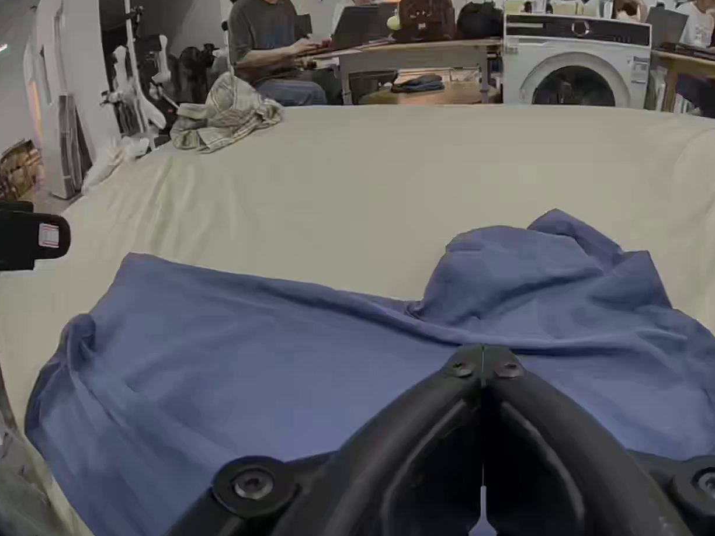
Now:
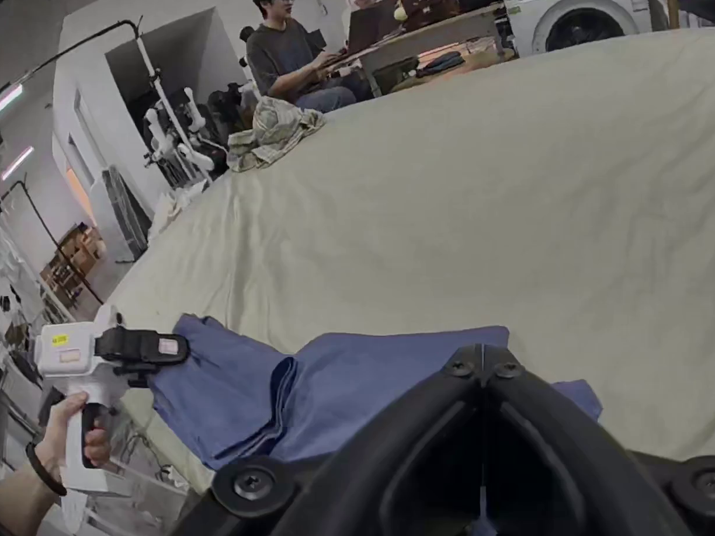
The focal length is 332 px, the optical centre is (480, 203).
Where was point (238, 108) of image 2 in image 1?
[207, 72]
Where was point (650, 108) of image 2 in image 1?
[655, 211]
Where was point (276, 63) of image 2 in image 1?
[255, 37]
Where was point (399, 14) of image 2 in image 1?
[393, 22]
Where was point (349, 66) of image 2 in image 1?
[326, 61]
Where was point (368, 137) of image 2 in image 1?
[323, 154]
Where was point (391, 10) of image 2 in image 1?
[385, 15]
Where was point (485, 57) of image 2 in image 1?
[465, 89]
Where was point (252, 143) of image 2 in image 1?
[201, 120]
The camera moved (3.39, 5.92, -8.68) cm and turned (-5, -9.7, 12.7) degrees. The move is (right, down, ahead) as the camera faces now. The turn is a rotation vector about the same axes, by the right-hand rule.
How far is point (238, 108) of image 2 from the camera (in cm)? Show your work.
Same point in image 1: (207, 72)
Lens distortion: too large to triangulate
Depth ~ 371.7 cm
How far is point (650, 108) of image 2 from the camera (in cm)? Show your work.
Same point in image 1: (655, 211)
Lens distortion: too large to triangulate
Depth ~ 43.4 cm
